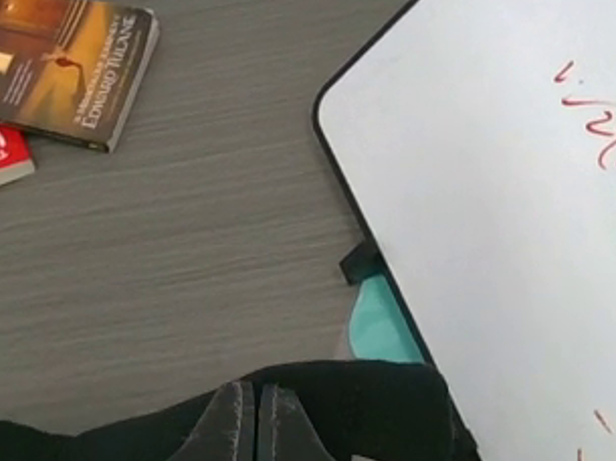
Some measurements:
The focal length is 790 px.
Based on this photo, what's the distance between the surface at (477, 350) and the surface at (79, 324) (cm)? Approx. 28.0 cm
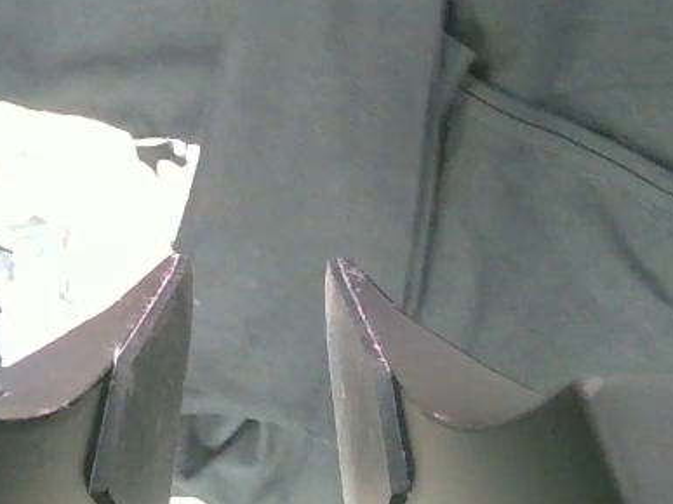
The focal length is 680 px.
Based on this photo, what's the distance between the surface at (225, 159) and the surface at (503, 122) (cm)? Approx. 9.9 cm
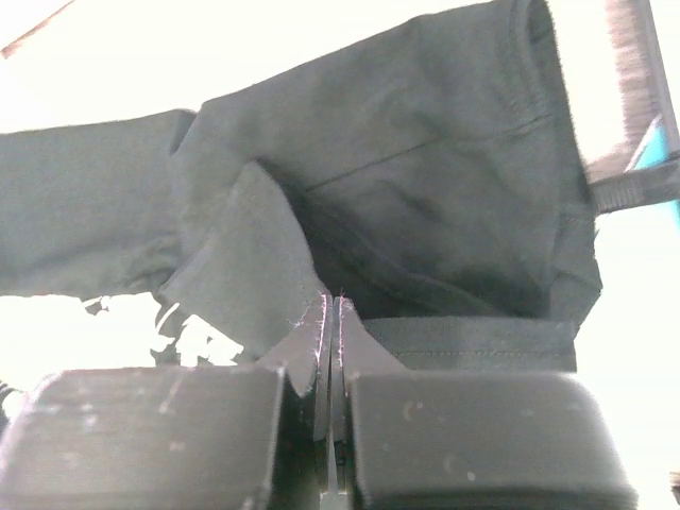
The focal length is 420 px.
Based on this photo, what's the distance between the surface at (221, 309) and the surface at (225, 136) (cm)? Approx. 9.3 cm
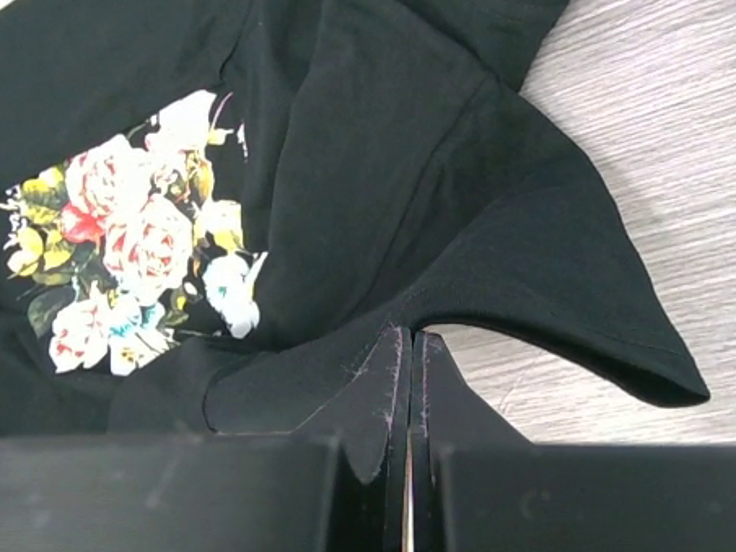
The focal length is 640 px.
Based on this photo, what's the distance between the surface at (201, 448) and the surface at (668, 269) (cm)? Approx. 27.6 cm
